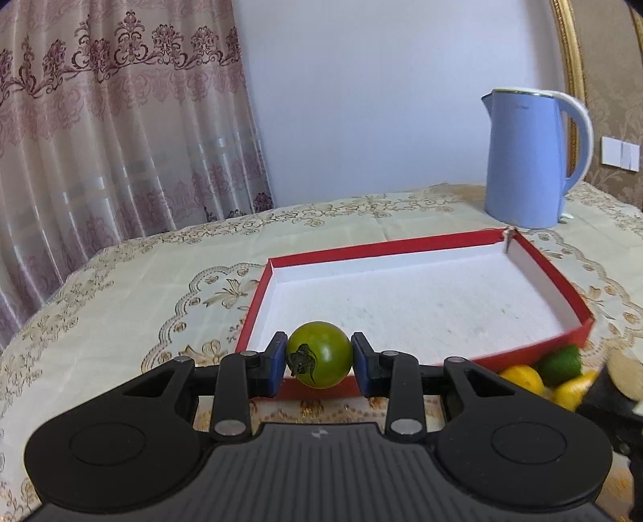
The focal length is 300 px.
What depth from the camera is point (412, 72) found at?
0.897m

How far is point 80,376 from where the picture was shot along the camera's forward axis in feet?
0.836

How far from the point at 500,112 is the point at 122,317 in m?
0.653

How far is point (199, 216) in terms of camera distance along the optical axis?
105.3 cm

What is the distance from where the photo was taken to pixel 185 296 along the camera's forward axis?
0.384 meters

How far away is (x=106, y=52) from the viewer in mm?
605

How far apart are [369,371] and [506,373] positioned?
0.502 feet

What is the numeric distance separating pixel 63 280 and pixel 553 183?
1104 millimetres

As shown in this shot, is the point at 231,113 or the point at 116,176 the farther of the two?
the point at 231,113

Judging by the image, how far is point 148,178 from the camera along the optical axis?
2.765ft

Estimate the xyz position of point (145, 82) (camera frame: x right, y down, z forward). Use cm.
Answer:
(-56.3, -59.9, 71.7)

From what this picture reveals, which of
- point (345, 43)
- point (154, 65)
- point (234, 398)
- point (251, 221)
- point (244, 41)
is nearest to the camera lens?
point (234, 398)

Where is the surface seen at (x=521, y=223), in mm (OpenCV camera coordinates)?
(333, -72, 410)

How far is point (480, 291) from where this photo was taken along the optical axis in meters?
0.292

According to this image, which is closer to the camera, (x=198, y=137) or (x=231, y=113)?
(x=198, y=137)

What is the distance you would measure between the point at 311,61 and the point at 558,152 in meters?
0.995

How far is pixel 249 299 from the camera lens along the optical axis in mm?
353

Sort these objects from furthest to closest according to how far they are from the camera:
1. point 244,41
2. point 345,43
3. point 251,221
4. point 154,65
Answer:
point 244,41 > point 345,43 > point 154,65 > point 251,221

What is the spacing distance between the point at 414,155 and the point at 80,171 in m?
1.167

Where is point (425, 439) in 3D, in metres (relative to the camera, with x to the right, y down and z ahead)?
(0.024, 0.039, 0.058)

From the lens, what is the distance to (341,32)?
89.0cm

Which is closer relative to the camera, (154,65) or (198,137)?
(154,65)

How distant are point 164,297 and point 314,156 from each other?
0.988 metres
